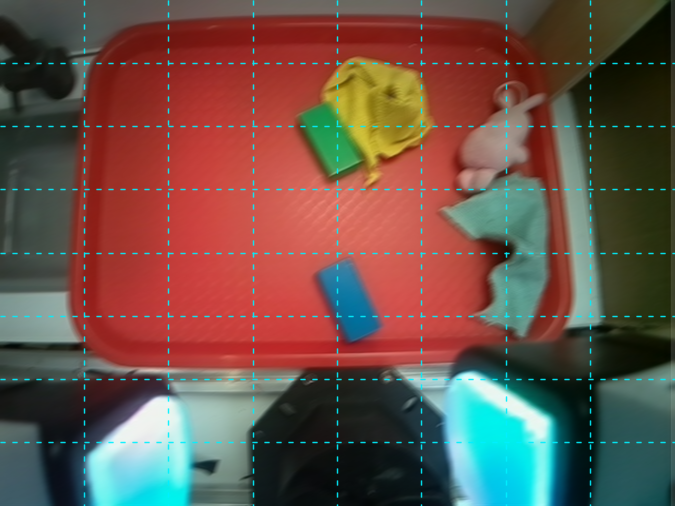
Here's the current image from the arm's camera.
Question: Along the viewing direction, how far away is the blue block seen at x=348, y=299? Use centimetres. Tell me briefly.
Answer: Looks like 27.7 cm.

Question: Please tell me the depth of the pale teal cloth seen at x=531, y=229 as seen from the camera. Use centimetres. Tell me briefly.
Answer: Depth: 27.3 cm.

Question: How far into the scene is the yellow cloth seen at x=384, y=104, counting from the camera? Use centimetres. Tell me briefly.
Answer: About 27.7 cm from the camera.

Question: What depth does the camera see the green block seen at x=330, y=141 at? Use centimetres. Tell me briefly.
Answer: It's roughly 29.1 cm from the lens.

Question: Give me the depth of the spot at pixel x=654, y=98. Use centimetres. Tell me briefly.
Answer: About 23.2 cm from the camera.

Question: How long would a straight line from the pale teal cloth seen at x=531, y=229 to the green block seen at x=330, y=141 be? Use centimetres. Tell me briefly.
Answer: About 17.8 cm.

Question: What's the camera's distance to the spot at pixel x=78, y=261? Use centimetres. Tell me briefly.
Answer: Maybe 27.4 cm.

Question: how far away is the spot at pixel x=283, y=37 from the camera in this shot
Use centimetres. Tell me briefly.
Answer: Roughly 30.4 cm from the viewpoint.

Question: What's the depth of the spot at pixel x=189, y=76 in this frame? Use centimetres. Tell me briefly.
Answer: 30.4 cm.

